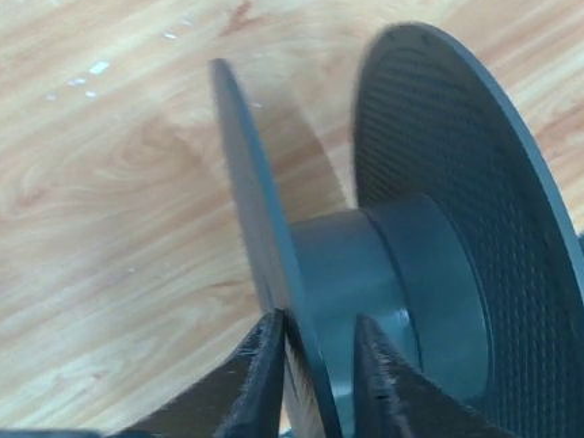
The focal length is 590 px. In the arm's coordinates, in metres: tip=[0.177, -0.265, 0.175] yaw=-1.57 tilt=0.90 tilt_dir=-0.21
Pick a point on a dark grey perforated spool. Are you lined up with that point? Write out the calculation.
Dark grey perforated spool: pixel (442, 138)
Going straight down, the gripper lands at: (237, 285)
Offset right in the picture ≈ 0.045 m
Offset up in the picture ≈ 0.054 m
Picture right, in the arm's axes = (cos(yaw), sin(yaw)) = (cos(-1.57), sin(-1.57)) = (0.001, -1.000)
Picture up, in the arm's axes = (-sin(yaw), cos(yaw)) = (1.000, 0.001)
Move = offset right * picture right + offset up * picture up = 0.045 * (0.001, -1.000) + 0.054 * (1.000, 0.001) = (0.054, -0.045) m
New position = tip + move = (0.177, -0.265) + (0.054, -0.045) = (0.231, -0.310) m
Length of the move = sqrt(0.054^2 + (-0.045)^2) = 0.070 m
Lined up (within 0.02 m)? 0.070 >= 0.02, so no
